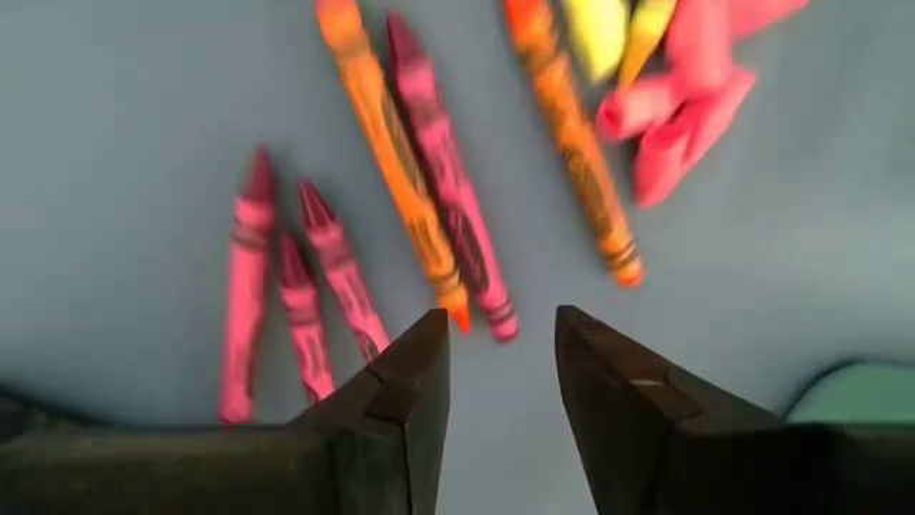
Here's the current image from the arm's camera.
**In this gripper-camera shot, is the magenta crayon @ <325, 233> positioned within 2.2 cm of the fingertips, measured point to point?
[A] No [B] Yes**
A

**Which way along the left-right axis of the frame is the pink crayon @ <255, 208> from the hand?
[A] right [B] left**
B

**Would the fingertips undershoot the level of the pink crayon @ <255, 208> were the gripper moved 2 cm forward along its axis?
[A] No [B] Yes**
A

